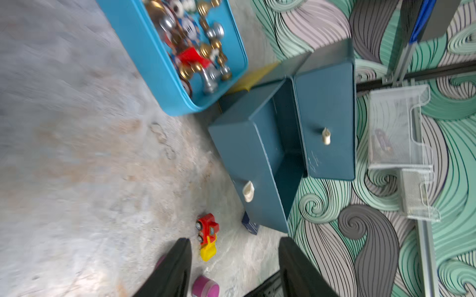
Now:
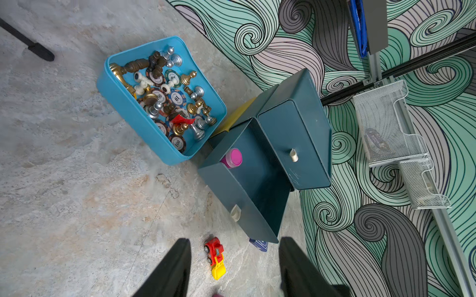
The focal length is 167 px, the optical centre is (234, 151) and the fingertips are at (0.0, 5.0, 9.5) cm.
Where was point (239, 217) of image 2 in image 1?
[252, 197]
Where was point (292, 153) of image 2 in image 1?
[325, 133]
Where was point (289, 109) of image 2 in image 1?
[344, 74]
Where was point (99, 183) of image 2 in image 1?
[63, 112]
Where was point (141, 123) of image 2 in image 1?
[141, 41]
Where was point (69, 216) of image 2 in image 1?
[5, 152]
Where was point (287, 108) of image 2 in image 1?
[340, 72]
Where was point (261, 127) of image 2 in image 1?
[294, 92]
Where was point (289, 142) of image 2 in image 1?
[323, 119]
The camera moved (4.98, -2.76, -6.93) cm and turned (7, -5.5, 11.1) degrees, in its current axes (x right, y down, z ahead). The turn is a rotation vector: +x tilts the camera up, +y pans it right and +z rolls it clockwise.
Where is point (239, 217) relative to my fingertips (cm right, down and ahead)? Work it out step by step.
In image 1: (252, 197)
Lens distortion: small
Without the rotation = (252, 197) rotated by (-7, 5.5, -11.1) degrees = (281, 215)
Shift in x = 281 − 239 = 42 px
Pixels from centre = 281 − 234 = 47 px
Depth = (focal length × move right − pixels from centre × move ahead) ÷ shift = (167 × 4.98 − 47 × (-6.93)) ÷ 42 = (831.66 − (-325.71)) ÷ 42 = 1157.37 ÷ 42 = 27.6 cm
Right of the camera ≈ 0.8 cm
Down from the camera ≈ 10.2 cm
From the fingertips = (right, down, depth) − fingertips = (0.8, 10.2, 27.6) − (0.0, 5.0, 9.5) = (0.8, 5.2, 18.1) cm
Between the fingers? no
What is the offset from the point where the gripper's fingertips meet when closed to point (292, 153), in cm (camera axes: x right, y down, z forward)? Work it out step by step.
In image 1: (325, 133)
Lens distortion: small
Without the rotation = (325, 133) rotated by (-7, 5.5, -11.1) degrees = (342, 133)
Shift in x = 342 − 292 = 50 px
Pixels from centre = 342 − 234 = 108 px
Depth = (focal length × move right − pixels from centre × move ahead) ÷ shift = (167 × 4.98 − 108 × (-6.93)) ÷ 50 = (831.66 − (-748.44)) ÷ 50 = 1580.1 ÷ 50 = 31.6 cm
Right of the camera = (x − centre x) × depth ÷ focal length = (292 − 234) × 31.6 ÷ 167 = 11.0 cm
Down from the camera = (y − centre y) × depth ÷ focal length = (153 − 151) × 31.6 ÷ 167 = 0.4 cm
From the fingertips = (right, down, depth) − fingertips = (11.0, 0.4, 31.6) − (0.0, 5.0, 9.5) = (11.0, -4.6, 22.1) cm
Between the fingers? no
